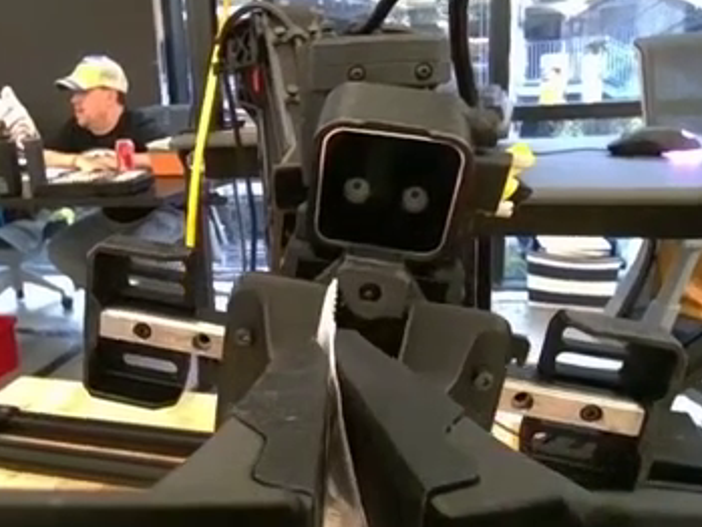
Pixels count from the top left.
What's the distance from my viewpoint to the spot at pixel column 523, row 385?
208 millimetres.
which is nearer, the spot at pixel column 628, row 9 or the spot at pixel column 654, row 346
The spot at pixel column 654, row 346.
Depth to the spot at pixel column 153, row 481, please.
555 millimetres.
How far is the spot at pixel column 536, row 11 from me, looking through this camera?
3084 millimetres.
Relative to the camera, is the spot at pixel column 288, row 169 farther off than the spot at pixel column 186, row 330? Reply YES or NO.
YES.
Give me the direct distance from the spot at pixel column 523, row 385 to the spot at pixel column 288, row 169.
160 millimetres.
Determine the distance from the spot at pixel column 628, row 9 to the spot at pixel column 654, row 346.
3275 millimetres.
